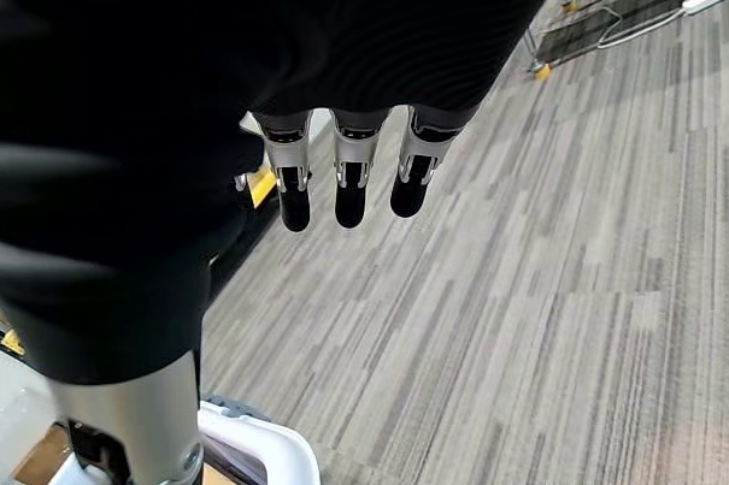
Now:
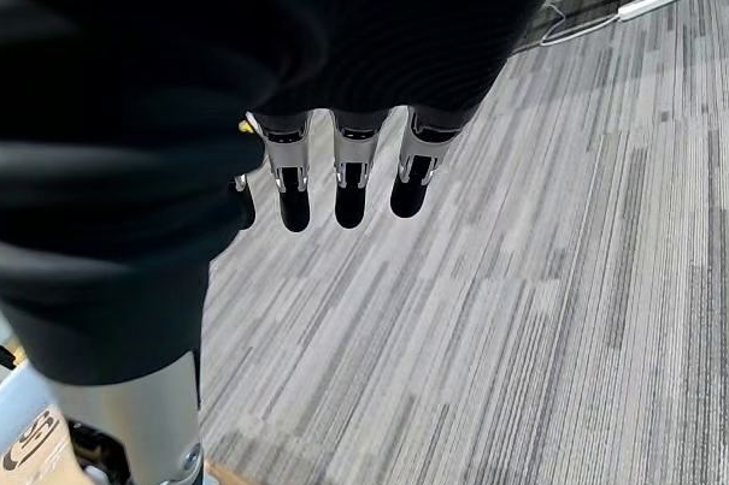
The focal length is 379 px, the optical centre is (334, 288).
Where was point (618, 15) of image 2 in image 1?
[683, 9]
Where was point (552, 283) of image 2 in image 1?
[652, 295]
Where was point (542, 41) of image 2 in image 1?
[599, 44]
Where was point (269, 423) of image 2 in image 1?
[340, 452]
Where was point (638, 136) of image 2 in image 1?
[727, 132]
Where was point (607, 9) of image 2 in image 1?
[669, 4]
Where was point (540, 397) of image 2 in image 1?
[656, 426]
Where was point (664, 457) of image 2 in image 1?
out of view
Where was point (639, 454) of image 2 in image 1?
out of view
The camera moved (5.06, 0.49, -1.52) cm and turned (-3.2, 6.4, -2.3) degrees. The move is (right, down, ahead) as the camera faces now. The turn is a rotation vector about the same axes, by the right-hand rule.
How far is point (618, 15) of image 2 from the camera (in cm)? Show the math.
Match in image 1: (683, 9)
Lens distortion: too large to triangulate
Depth by eye ≈ 112.8 cm
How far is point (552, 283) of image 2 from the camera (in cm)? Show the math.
Match in image 1: (652, 295)
Lens distortion: small
Without the rotation = (652, 295) rotated by (3.2, -6.4, 2.3) degrees = (586, 285)
Shift in x = 586 - 552 = 34 px
Pixels from centre = 586 - 334 = 252 px
Depth = (focal length * move right - pixels from centre * move ahead) / shift = (379 * 5.06 - 252 * (-1.52)) / 34 = (1917.74 - (-383.04)) / 34 = 2300.78 / 34 = 67.7 cm
